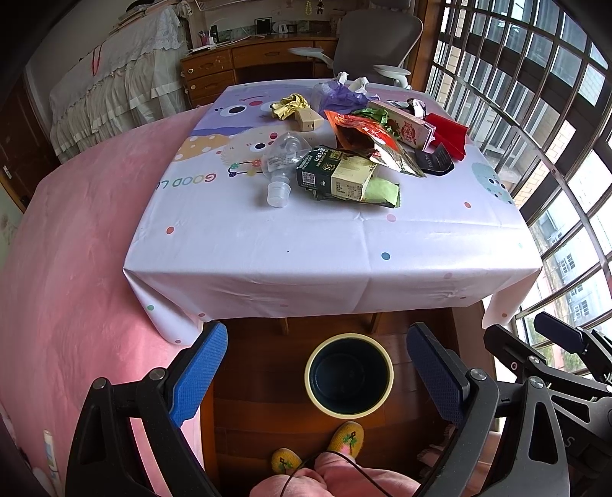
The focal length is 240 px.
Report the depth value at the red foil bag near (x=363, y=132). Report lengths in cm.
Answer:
Maybe 26.9 cm.
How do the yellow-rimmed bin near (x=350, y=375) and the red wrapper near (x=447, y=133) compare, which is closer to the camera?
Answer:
Pretty sure it's the red wrapper.
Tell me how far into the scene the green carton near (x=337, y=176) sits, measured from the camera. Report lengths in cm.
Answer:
Close to 26.3 cm.
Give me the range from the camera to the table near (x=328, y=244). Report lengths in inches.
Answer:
Close to 10.6 in.
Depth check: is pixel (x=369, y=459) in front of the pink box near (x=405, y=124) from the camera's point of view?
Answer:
No.
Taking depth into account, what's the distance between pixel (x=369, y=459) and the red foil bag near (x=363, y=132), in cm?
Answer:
I get 99.6 cm.
